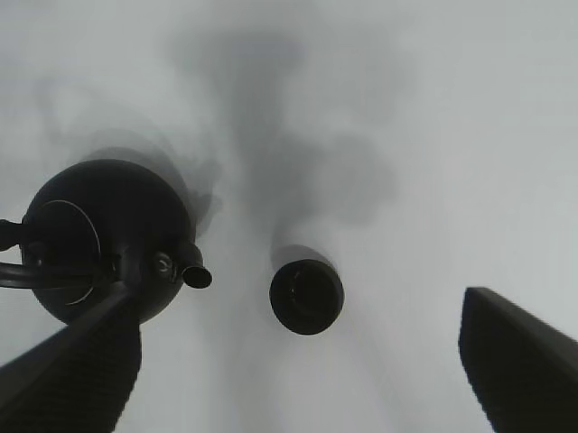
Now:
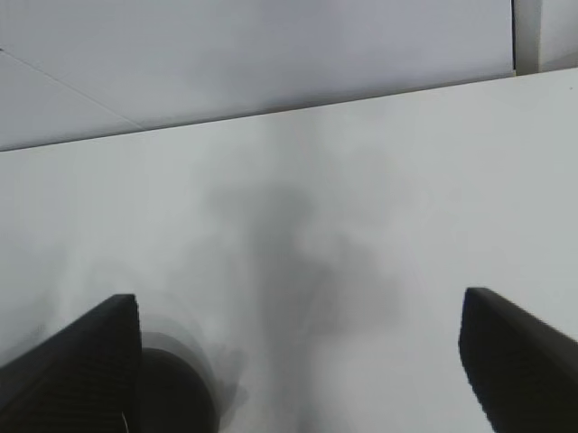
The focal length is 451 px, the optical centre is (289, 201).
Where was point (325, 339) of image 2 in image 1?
[302, 146]
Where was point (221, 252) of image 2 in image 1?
[184, 55]
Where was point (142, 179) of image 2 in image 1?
out of view
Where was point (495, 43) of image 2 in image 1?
out of view
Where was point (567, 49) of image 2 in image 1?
out of view
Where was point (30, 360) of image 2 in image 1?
on the gripper
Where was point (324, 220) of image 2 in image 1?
[302, 10]
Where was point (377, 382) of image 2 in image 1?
[355, 185]
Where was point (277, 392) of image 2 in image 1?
[253, 200]
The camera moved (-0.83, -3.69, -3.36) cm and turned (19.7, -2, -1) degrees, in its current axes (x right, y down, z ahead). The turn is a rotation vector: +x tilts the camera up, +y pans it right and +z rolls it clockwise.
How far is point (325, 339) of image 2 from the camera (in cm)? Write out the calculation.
Same point in image 1: (302, 146)
Lens distortion: small
Corrected for the turn = (302, 146) rotated by (-19.7, 2, 1) degrees = (318, 303)
Disparity in y = 303 − 339 = -36 px
Pixels from centre = 303 − 201 = 102 px
Depth = (focal length × move down − pixels from centre × move ahead) ÷ disparity = (451 × (-3.69) − 102 × (-3.36)) ÷ (-36) = (-1664.19 − (-342.72)) ÷ (-36) = -1321.47 ÷ (-36) = 36.7 cm
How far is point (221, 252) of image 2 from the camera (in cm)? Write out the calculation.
Same point in image 1: (184, 55)
Lens distortion: small
Corrected for the turn = (184, 55) rotated by (-19.7, 2, 1) degrees = (206, 214)
Disparity in y = 214 − 252 = -38 px
Pixels from centre = 214 − 201 = 13 px
Depth = (focal length × move down − pixels from centre × move ahead) ÷ disparity = (451 × (-3.69) − 13 × (-3.36)) ÷ (-38) = (-1664.19 − (-43.68)) ÷ (-38) = -1620.51 ÷ (-38) = 42.6 cm
